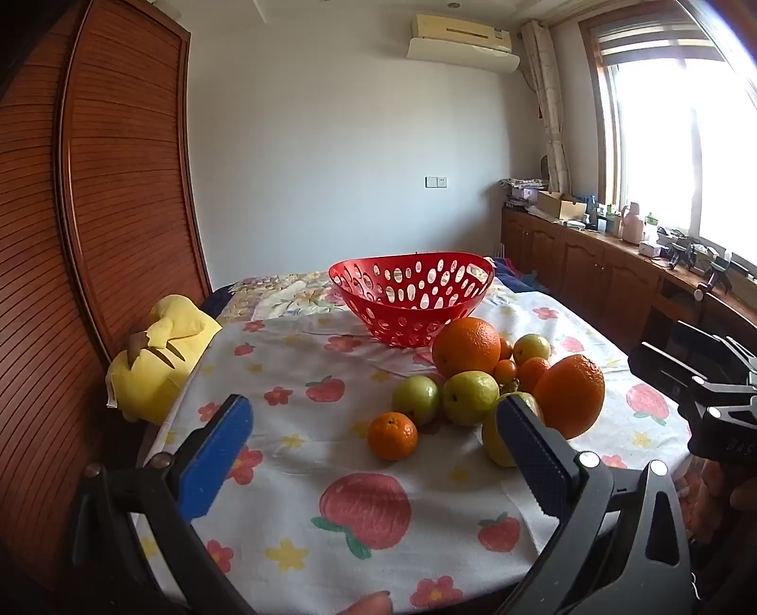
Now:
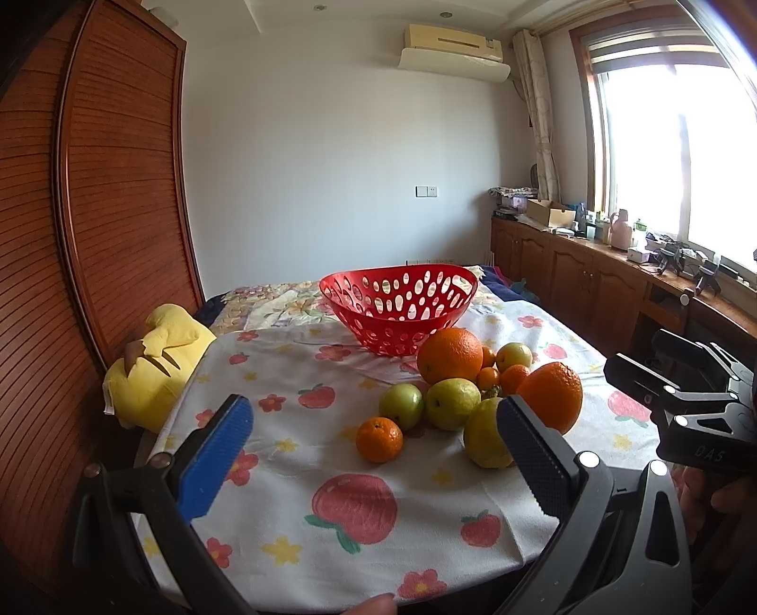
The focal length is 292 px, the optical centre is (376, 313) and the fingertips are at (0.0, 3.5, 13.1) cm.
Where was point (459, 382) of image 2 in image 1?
[477, 375]
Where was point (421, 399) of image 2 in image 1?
[437, 393]
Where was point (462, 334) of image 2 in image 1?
[480, 324]
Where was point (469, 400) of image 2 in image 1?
[488, 394]
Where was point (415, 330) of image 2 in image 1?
[429, 320]
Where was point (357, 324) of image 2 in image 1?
[369, 313]
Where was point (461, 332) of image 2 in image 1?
[478, 322]
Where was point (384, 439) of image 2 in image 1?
[398, 436]
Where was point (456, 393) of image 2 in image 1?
[475, 387]
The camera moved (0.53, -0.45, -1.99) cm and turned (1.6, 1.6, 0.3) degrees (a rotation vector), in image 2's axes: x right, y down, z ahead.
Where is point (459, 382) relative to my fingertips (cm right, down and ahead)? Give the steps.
Same point in image 1: (477, 375)
Lens distortion: too large to triangulate
Depth ≈ 28.9 cm
Right of the camera ≈ 8.7 cm
Down from the camera ≈ 7.3 cm
From the fingertips = (right, down, depth) - fingertips = (8.7, 7.3, 28.9) - (0.0, 3.5, 13.1) = (8.7, 3.8, 15.8) cm
If I closed now, would that point be between the fingertips? no
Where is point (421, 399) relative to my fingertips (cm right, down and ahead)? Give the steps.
Same point in image 1: (437, 393)
Lens distortion: small
Without the rotation = (437, 393) rotated by (-1.6, -1.6, -0.3) degrees = (429, 401)
Shift in x = 429 - 421 = 8 px, too small to triangulate
Depth ≈ 29.3 cm
Right of the camera ≈ 4.7 cm
Down from the camera ≈ 9.0 cm
From the fingertips = (right, down, depth) - fingertips = (4.7, 9.0, 29.3) - (0.0, 3.5, 13.1) = (4.7, 5.5, 16.2) cm
If I closed now, would that point be between the fingertips? no
